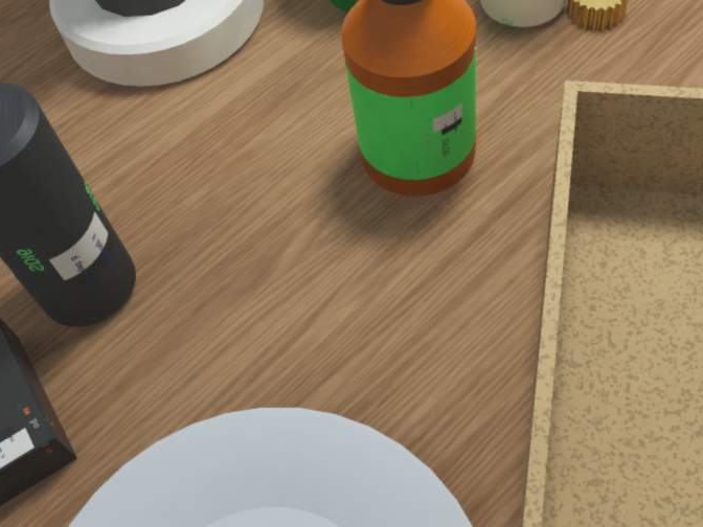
Q: quick q: the point at (572, 299) farther from cam than the can at (27, 200)? True or false?
A: True
Q: Quick one: depth of the point at (261, 486)? Reply in plain English.
A: Close to 397 millimetres.
Q: Give the depth of the point at (74, 328) relative to the camera. Reply in plain English.
A: Approximately 464 millimetres.
